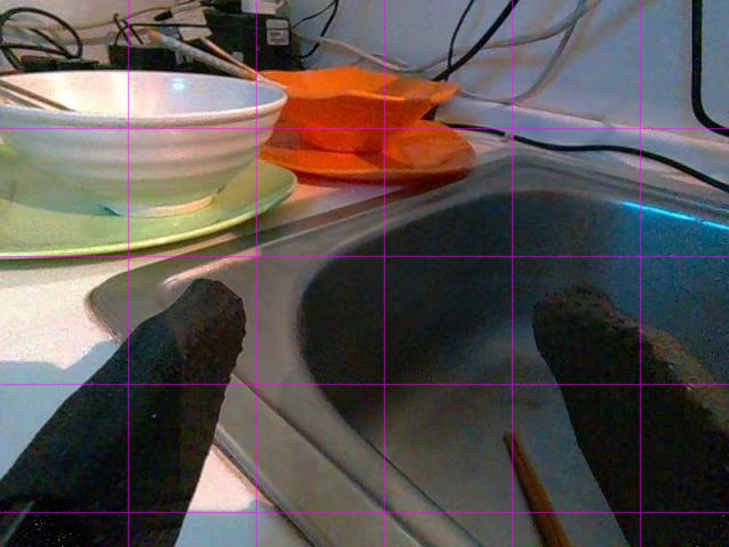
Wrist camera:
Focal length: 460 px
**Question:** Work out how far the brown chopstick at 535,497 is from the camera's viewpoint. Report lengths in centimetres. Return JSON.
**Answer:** {"estimate_cm": 32.3}

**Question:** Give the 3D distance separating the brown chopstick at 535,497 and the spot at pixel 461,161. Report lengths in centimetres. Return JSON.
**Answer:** {"estimate_cm": 26.5}

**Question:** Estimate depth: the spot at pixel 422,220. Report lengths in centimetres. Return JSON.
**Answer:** {"estimate_cm": 31.5}

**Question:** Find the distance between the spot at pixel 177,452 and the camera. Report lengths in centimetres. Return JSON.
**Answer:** {"estimate_cm": 6.9}

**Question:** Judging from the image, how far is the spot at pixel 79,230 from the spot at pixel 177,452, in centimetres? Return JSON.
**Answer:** {"estimate_cm": 20.6}

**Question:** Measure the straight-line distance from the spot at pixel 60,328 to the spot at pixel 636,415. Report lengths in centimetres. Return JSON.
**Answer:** {"estimate_cm": 19.0}

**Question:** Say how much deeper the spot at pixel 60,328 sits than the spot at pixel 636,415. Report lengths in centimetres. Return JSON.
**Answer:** {"estimate_cm": 10.3}

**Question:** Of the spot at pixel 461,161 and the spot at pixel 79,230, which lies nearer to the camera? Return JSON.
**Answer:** {"estimate": "spot at pixel 79,230"}

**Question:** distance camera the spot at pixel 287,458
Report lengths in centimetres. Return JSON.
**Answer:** {"estimate_cm": 12.8}

